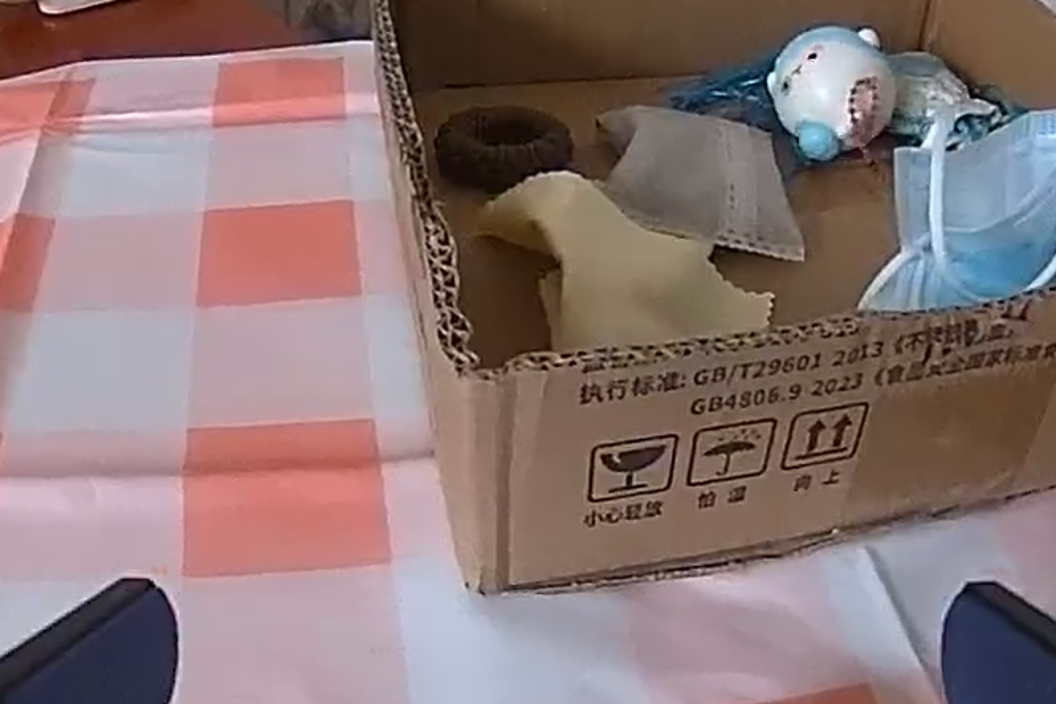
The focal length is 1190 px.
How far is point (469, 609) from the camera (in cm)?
28.8
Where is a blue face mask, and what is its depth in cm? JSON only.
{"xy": [996, 215], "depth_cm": 30.2}
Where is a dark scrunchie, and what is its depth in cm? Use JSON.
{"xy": [507, 146], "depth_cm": 42.1}
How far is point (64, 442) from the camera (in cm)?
31.9
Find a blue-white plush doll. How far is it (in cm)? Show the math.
Position in the image: (829, 88)
Edge pixels: (779, 118), (890, 63)
Size in pixels = √((890 − 779)² + (118 − 63)²) = 124 px
Physical size ≈ 4.6 cm
Depth = focal length × physical size / size in pixels = 1190 × 4.6 / 124 = 44.1 cm
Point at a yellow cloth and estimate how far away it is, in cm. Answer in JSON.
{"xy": [615, 263], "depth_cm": 32.3}
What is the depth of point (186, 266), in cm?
38.9
